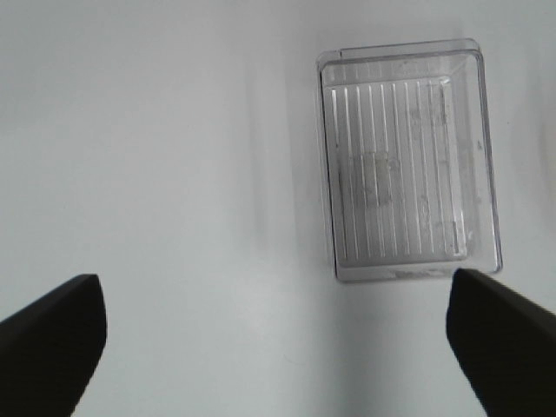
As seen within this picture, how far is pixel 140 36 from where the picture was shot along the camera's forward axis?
0.41 m

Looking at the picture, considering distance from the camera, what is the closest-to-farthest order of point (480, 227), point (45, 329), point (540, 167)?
point (45, 329) → point (480, 227) → point (540, 167)

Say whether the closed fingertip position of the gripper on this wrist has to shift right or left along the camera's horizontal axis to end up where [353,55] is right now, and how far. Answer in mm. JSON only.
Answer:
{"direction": "right", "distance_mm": 64}

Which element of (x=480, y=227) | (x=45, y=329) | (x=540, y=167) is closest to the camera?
(x=45, y=329)

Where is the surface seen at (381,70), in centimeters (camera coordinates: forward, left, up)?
(38.1, -9.3, 10.5)

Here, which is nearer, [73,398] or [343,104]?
[73,398]

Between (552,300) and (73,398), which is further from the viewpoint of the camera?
(552,300)

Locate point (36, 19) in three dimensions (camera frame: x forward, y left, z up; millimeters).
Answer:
(412, 228, 162)

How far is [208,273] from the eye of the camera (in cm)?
39.7

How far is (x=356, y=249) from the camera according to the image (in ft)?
1.30

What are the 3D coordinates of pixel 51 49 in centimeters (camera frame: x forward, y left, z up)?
(41.1, 21.3, 13.3)

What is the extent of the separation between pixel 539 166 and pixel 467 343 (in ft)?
1.13

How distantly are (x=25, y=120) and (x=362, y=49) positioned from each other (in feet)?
1.04

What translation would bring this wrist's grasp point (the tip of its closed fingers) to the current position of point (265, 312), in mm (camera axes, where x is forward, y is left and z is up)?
(273, 10, -81)

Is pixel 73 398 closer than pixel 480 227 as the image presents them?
Yes

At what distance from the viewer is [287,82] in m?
0.40

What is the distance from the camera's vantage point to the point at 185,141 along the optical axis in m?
0.40

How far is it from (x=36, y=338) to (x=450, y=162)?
37.6cm

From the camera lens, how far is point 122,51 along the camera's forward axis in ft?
1.34

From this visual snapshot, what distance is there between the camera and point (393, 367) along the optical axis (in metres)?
0.39

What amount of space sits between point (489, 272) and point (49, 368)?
382 mm

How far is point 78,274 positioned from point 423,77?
1.208 feet

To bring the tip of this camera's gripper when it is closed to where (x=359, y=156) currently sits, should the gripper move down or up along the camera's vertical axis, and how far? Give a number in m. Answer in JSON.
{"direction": "up", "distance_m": 0.062}

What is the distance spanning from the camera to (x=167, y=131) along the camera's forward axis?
40.4 cm

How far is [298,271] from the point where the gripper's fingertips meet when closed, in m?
0.28

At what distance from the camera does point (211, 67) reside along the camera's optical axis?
0.41m

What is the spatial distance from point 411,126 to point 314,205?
116 millimetres
